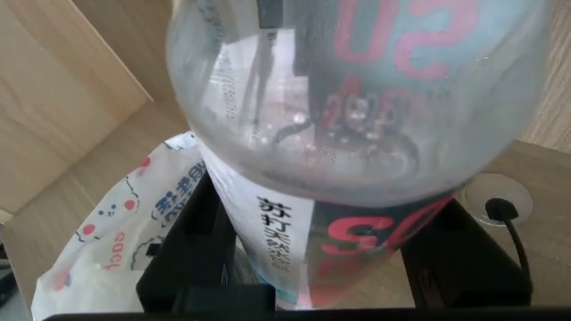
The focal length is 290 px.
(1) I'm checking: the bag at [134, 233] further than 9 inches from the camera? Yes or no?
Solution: Yes.
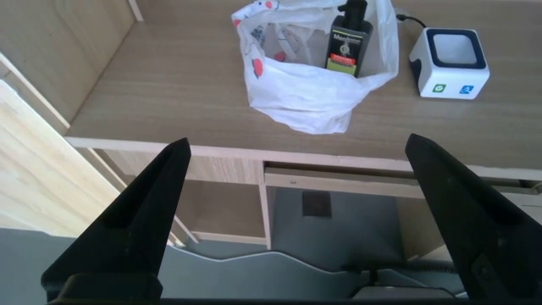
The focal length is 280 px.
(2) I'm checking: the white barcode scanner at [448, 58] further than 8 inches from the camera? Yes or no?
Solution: Yes.
